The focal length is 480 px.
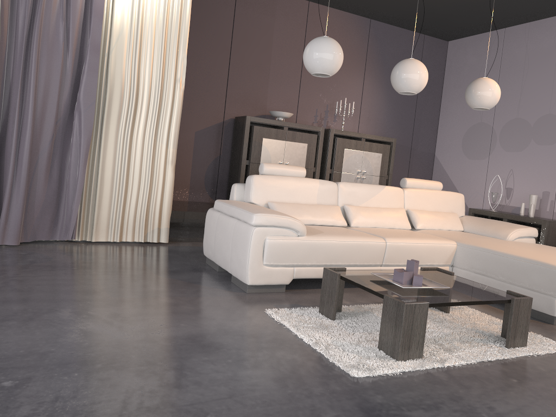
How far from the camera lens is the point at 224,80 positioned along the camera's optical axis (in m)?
5.82

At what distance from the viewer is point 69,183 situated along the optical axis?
397 cm

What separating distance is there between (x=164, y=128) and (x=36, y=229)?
136cm

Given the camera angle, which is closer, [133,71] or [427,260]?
[427,260]

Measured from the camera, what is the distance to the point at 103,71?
411 centimetres

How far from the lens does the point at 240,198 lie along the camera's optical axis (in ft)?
12.7

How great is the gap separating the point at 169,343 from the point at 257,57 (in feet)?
14.7

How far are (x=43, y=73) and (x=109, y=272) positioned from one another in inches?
66.5

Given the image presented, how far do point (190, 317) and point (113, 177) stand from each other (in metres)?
2.10

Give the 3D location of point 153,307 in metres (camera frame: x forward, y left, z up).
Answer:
(2.64, 0.68, -0.67)

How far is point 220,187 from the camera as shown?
5910 mm

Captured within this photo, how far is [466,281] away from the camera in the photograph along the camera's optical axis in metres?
2.91

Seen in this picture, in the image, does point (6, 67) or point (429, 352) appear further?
point (6, 67)

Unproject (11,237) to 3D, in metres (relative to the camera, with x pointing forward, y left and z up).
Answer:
(3.74, 2.08, -0.41)

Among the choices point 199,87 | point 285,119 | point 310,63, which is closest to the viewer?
point 310,63

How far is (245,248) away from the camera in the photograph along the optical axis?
10.2 feet

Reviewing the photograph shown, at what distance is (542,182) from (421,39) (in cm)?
272

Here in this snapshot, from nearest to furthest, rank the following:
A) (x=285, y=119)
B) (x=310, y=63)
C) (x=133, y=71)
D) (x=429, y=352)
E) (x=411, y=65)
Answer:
(x=429, y=352) → (x=310, y=63) → (x=411, y=65) → (x=133, y=71) → (x=285, y=119)

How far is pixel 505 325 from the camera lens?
2724mm

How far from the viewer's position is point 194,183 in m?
5.76

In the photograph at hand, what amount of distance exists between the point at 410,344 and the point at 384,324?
15 cm

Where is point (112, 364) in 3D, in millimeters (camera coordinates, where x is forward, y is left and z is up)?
(1902, 656, -709)

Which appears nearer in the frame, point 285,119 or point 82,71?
point 82,71
